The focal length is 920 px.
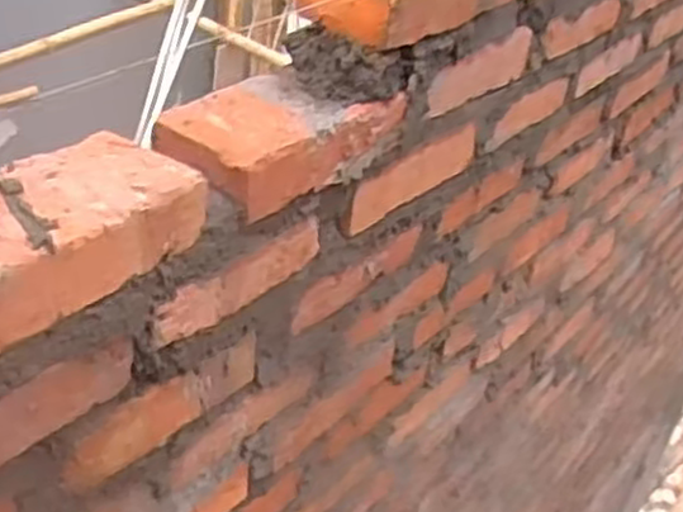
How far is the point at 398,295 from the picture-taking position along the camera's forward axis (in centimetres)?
70.9

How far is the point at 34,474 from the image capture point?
0.46 meters

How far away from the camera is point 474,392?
3.190ft

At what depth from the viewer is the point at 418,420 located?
2.877ft

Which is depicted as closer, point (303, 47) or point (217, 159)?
point (217, 159)

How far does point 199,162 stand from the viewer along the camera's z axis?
1.657ft

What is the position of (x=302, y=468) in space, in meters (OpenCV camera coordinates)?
(-0.030, 0.162, 0.711)

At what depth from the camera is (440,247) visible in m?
0.73

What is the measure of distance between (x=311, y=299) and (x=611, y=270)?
69.1cm

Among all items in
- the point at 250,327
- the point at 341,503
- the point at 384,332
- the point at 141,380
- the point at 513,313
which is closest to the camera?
the point at 141,380

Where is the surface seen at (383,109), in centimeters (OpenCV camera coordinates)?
(2.6, -9.1, 57.1)

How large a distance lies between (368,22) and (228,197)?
0.14m

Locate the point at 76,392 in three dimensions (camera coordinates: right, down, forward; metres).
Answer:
(-0.131, 0.067, 0.455)

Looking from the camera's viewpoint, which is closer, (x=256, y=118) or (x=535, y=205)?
(x=256, y=118)

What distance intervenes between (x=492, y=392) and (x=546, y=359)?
154 mm

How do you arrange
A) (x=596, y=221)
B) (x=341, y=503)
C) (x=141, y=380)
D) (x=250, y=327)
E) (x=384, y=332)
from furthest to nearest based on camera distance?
(x=596, y=221) > (x=341, y=503) > (x=384, y=332) > (x=250, y=327) > (x=141, y=380)

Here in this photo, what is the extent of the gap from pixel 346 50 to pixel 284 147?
9.2cm

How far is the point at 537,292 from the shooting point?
0.99 meters

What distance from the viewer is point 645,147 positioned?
107.6 cm

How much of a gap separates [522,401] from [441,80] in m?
0.63

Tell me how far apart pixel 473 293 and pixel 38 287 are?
505mm

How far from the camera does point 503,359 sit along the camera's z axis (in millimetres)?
998
